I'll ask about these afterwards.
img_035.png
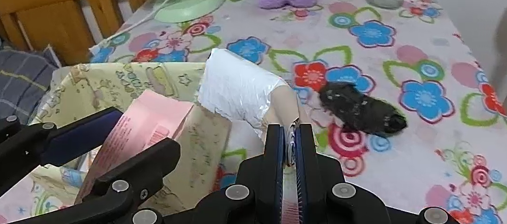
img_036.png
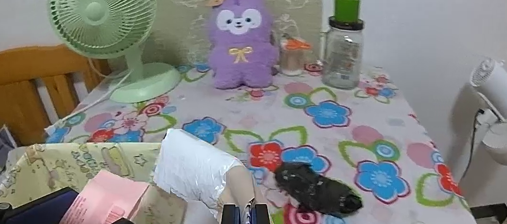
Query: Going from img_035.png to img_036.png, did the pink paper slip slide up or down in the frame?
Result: down
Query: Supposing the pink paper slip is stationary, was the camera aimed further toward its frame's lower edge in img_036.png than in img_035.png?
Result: no
